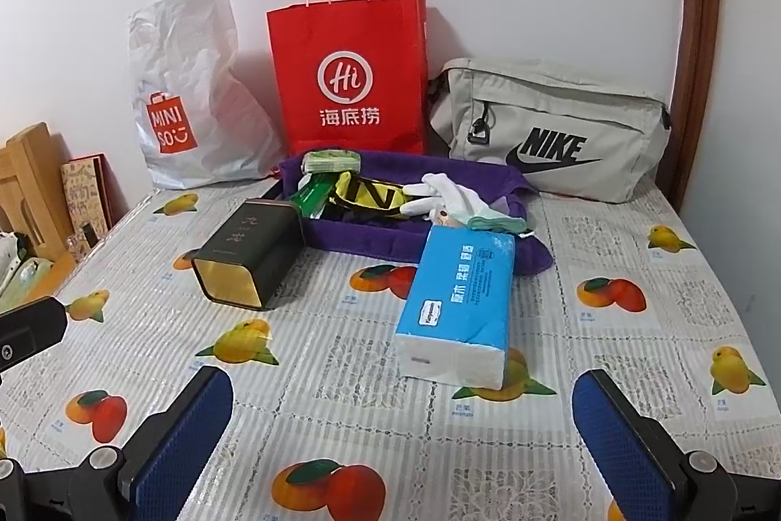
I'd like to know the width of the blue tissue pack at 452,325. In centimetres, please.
8.4 centimetres
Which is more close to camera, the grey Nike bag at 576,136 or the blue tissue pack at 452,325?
the blue tissue pack
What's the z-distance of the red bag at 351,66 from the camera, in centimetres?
57.0 centimetres
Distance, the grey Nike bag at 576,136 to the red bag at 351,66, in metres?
0.342 metres
